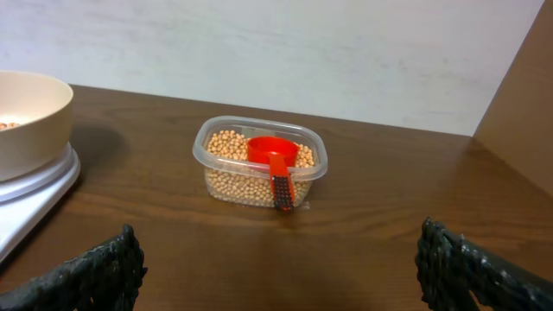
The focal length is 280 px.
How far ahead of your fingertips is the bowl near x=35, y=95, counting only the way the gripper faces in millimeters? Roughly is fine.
258 mm.
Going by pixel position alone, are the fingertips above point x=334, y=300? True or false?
True.
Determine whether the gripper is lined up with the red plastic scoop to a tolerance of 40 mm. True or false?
False.
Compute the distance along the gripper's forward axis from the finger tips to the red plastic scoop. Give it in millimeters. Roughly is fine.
253 mm.
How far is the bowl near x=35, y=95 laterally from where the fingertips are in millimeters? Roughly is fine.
288 mm to the left.
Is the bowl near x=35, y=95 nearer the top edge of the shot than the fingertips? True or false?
True.
